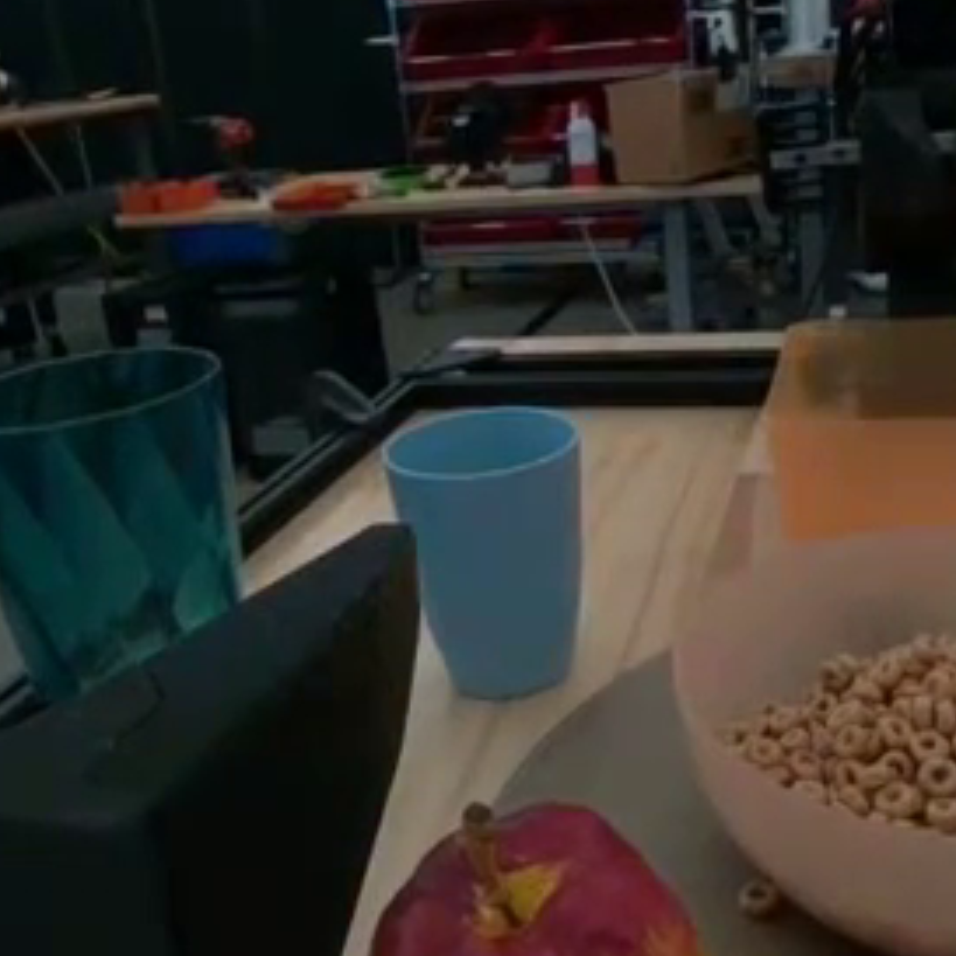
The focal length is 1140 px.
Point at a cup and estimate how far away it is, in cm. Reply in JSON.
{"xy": [78, 442], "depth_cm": 33.8}
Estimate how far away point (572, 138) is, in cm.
306.1
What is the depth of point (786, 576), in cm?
39.8
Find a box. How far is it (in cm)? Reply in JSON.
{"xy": [677, 138], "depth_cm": 284.8}
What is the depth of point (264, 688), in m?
0.07
